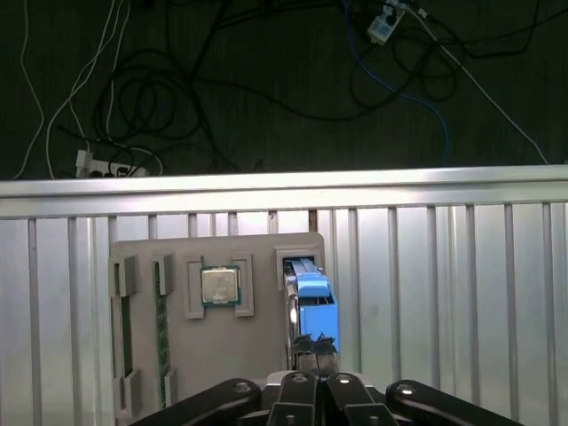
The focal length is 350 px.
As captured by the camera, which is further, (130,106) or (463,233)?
(130,106)

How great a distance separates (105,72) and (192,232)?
1.07 metres

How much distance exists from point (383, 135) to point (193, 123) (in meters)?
0.63

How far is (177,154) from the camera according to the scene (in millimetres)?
1145

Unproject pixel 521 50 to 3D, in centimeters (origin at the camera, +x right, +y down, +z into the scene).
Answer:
(80.1, -56.5, 117.1)

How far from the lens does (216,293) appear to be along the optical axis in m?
0.32

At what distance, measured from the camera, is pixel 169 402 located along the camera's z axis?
1.030 feet

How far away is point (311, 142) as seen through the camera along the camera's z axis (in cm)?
115.2

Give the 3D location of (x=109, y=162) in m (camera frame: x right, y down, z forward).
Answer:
(-0.569, -0.178, 1.139)

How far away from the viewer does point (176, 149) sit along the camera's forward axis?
3.756 ft

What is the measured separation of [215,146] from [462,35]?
2.979 ft

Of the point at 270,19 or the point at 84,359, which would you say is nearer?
the point at 84,359

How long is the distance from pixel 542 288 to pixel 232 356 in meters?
0.32

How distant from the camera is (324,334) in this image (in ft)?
0.61

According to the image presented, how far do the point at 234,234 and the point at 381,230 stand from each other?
0.472ft

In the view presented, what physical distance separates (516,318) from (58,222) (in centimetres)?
46.3

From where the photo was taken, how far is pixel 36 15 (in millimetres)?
1152

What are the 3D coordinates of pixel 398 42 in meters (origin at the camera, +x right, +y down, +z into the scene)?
(0.384, -0.585, 1.163)

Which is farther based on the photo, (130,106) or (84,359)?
(130,106)

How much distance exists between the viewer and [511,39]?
1170mm

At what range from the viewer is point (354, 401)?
0.10 meters
